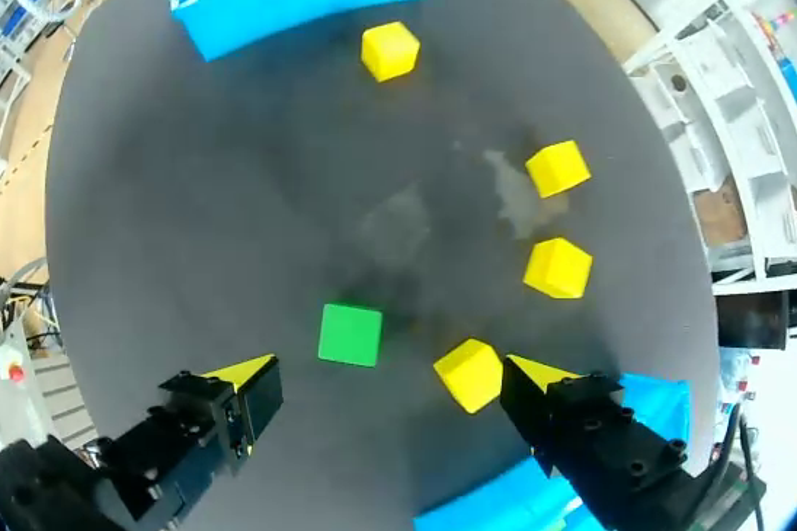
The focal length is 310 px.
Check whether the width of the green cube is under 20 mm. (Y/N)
N.
